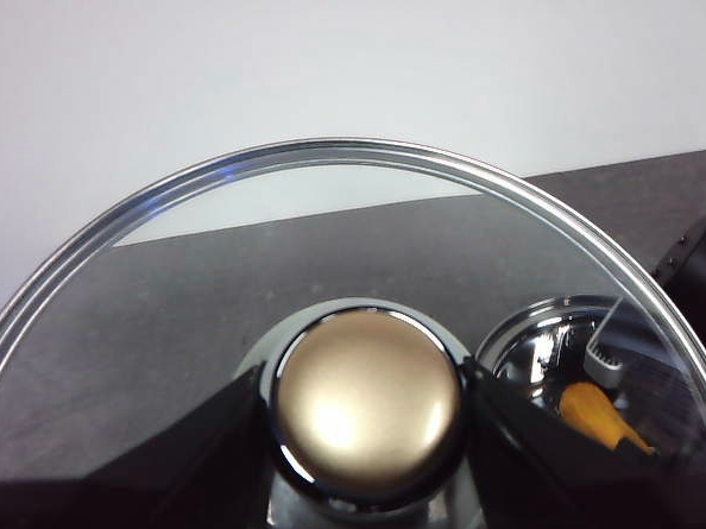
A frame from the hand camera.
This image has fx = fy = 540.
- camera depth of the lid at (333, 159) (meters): 0.212
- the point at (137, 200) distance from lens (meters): 0.189
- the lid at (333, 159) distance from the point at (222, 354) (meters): 0.506
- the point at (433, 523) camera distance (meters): 0.117
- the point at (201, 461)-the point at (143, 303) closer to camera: point at (201, 461)
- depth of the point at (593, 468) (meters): 0.079
